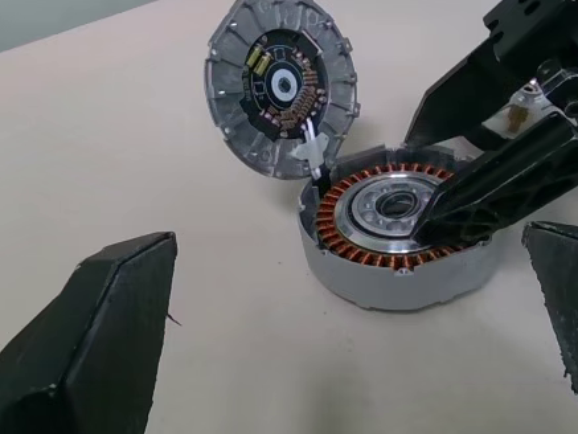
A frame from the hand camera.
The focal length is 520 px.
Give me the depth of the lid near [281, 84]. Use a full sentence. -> As far as I can tell, the lid near [281, 84] is 8.6 in from the camera.
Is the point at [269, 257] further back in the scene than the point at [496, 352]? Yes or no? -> yes
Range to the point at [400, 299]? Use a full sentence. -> The point at [400, 299] appears at a camera distance of 7.6 in.
